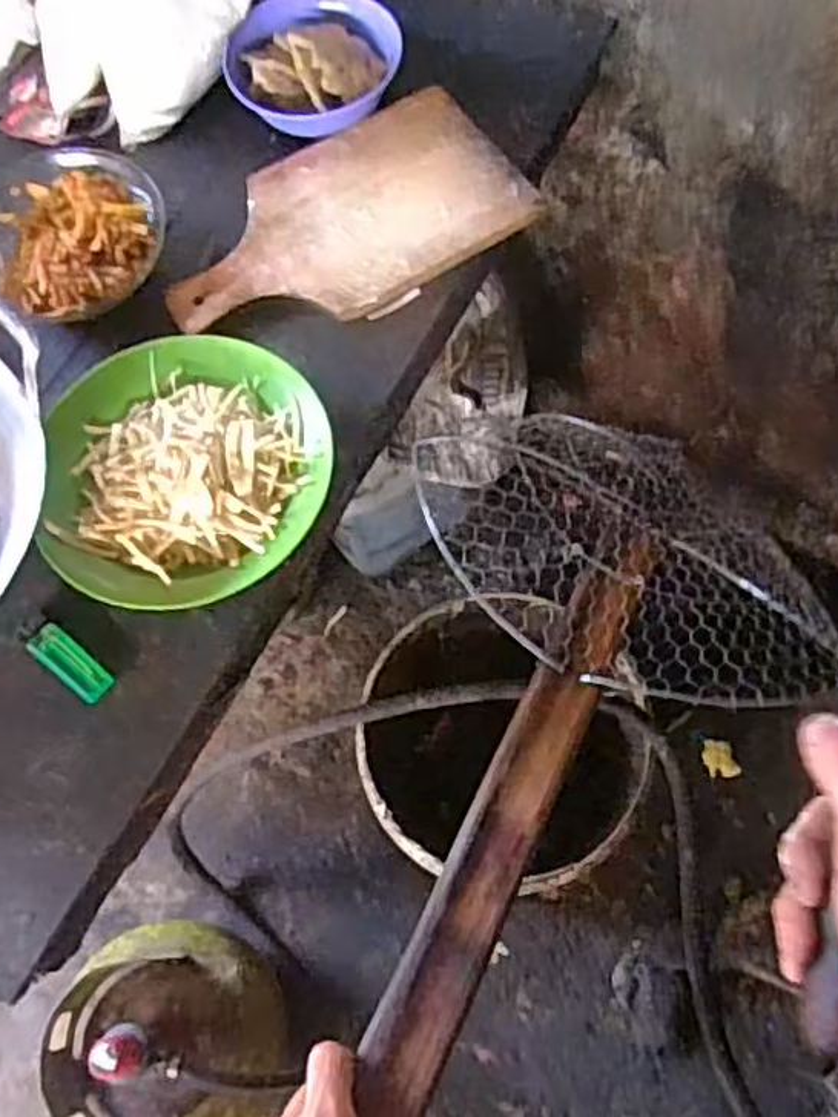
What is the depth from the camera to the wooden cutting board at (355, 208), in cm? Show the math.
Opposite edges: (172, 317), (502, 151)
Real span parallel to the image plane ≈ 30.5 cm
Span in pixels = √((502 - 172)² + (317 - 151)²) = 369 px
Focal length ≈ 960 px
Depth = focal length · real span / span in pixels = 960 · 30.5 / 369 = 79.3 cm
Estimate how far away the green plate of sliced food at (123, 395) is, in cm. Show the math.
Opposite edges: (45, 468), (333, 468)
Real span parallel to the image plane ≈ 20.5 cm
Span in pixels = 333 - 45 = 288 px
Depth = focal length · real span / span in pixels = 960 · 20.5 / 288 = 68.3 cm
